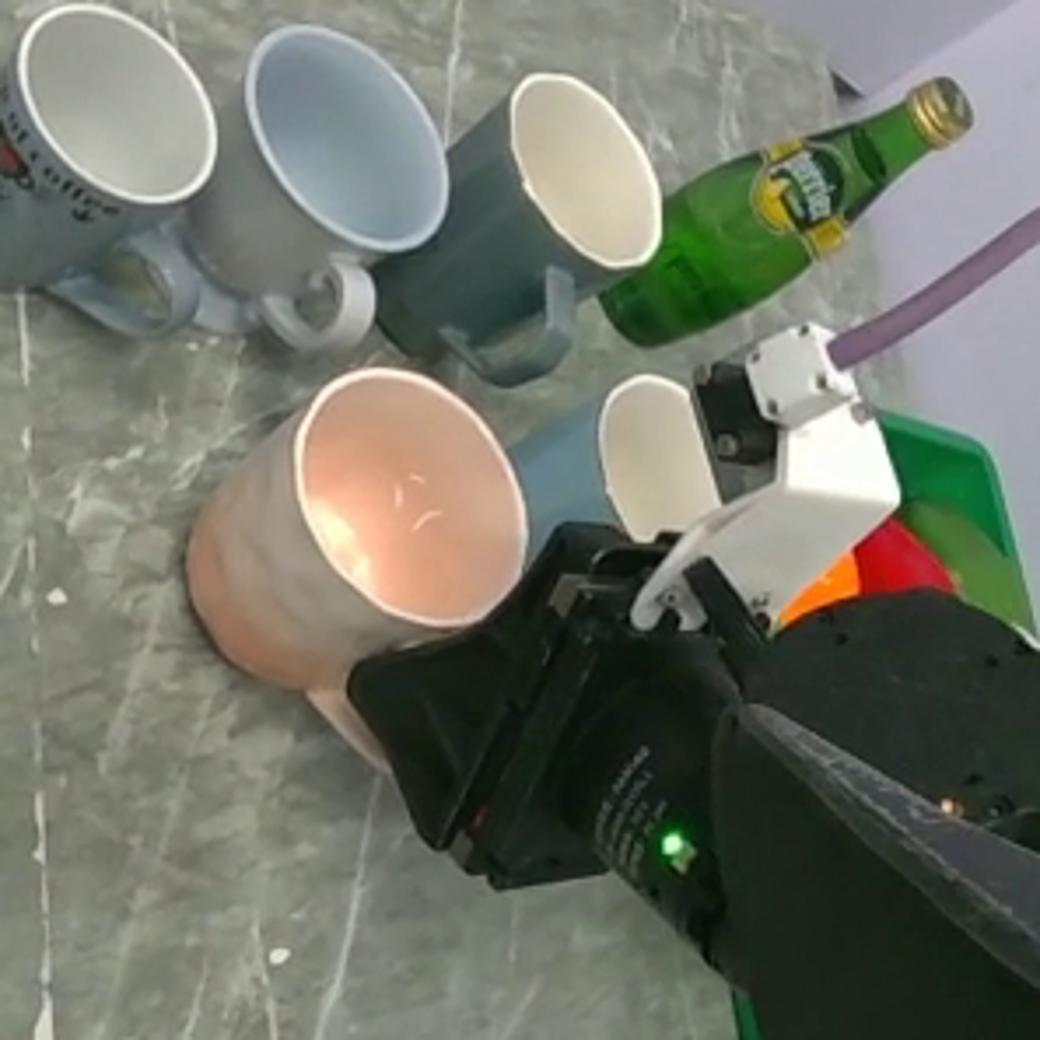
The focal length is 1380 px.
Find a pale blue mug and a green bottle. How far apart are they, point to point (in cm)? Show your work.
Pale blue mug: at (334, 155), depth ~ 50.7 cm
Green bottle: at (782, 211), depth ~ 61.3 cm
Offset across the image ~ 19.8 cm
Depth offset = 61.3 - 50.7 = 10.6 cm
Straight-line distance = sqrt(offset across the image**2 + depth offset**2) = sqrt(19.8**2 + 10.6**2) = 22.5 cm
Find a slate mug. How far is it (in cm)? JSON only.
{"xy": [544, 194], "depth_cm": 53.3}
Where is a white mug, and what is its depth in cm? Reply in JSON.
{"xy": [75, 155], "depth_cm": 43.9}
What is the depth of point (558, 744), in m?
0.344
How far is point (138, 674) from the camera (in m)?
0.466
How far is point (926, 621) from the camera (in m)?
0.259
